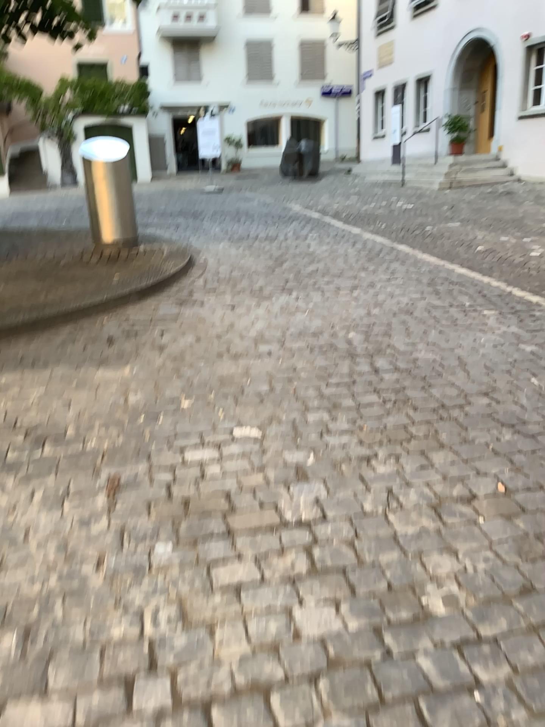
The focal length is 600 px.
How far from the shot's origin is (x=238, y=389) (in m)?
3.34

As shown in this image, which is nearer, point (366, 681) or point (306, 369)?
point (366, 681)

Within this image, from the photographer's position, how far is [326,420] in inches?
118

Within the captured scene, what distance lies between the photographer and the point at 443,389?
3410mm

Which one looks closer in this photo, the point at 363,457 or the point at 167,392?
the point at 363,457

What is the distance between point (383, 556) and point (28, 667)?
1121mm

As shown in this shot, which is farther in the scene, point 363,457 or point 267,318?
point 267,318

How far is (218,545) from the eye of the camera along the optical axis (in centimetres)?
207

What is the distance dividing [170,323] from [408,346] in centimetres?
170

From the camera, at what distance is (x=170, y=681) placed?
155cm

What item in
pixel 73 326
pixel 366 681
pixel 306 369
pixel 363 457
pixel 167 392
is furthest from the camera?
pixel 73 326

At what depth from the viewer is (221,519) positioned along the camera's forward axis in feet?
7.25

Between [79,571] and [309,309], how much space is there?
319 centimetres

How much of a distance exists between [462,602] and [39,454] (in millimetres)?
1801

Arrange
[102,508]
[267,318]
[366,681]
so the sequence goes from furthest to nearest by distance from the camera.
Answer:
1. [267,318]
2. [102,508]
3. [366,681]

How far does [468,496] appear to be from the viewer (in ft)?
7.86

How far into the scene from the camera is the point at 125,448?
2.69 metres

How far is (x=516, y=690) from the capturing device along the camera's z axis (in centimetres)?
155

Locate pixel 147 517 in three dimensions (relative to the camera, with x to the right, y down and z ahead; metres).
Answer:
(-0.45, 0.59, 2.21)

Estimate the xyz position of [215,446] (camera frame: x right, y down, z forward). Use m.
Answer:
(-0.25, 0.41, 2.74)

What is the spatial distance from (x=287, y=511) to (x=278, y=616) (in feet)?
1.76

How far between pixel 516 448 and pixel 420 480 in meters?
0.59

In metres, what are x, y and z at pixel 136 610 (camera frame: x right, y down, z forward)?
(-0.40, 0.75, 1.77)
